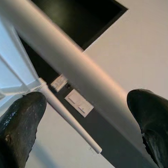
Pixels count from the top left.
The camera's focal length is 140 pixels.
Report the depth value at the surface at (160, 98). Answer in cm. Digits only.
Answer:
7.7
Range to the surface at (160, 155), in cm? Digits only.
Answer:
7.1
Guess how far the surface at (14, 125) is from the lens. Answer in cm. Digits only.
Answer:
5.9
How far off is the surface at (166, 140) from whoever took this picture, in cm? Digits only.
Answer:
6.6
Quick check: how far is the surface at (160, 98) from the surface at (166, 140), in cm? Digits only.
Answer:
2.1
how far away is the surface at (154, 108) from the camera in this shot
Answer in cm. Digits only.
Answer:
7.5
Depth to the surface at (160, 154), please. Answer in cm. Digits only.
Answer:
7.0
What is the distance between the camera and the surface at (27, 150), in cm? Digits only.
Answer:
7.3
